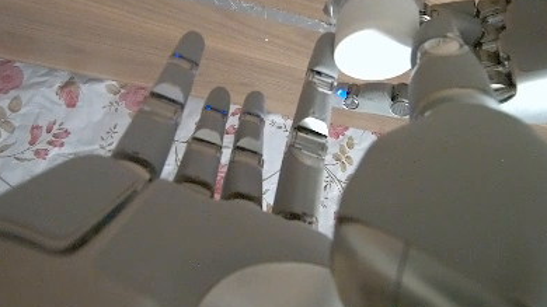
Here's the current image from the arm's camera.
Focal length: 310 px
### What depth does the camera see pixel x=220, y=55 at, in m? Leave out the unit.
0.413

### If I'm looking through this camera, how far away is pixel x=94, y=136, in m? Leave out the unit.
0.510

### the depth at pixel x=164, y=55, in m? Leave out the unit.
0.426

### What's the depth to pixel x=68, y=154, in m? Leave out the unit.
0.492

